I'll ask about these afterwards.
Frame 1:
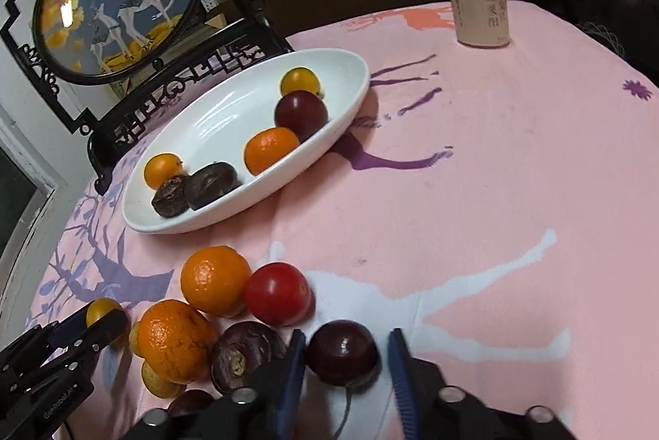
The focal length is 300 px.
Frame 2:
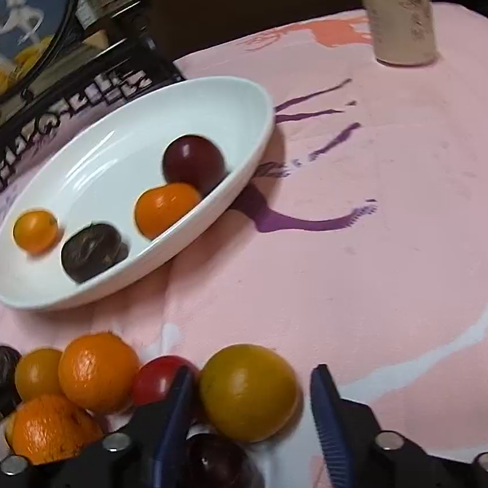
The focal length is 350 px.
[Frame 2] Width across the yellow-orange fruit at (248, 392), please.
3.5 cm
